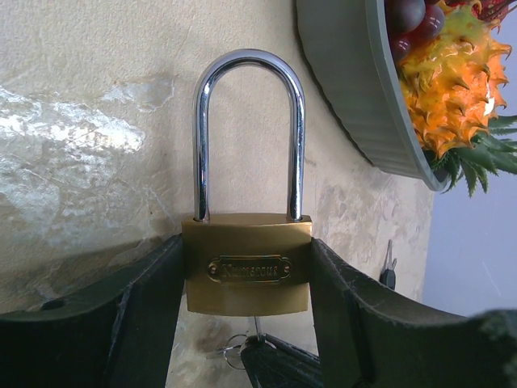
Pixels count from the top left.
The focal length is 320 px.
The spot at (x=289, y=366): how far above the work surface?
Around 4.5 cm

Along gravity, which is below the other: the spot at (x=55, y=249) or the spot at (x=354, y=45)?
The spot at (x=55, y=249)

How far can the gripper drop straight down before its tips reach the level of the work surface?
Around 2.7 cm

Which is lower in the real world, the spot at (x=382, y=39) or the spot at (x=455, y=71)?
The spot at (x=382, y=39)

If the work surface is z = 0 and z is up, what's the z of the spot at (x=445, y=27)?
Around 7.5 cm

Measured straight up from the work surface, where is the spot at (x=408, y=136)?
Around 6.3 cm

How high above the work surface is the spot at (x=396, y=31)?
Around 5.7 cm

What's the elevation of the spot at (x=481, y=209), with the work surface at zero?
Around 6.8 cm

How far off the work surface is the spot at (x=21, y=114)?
Around 0.0 cm

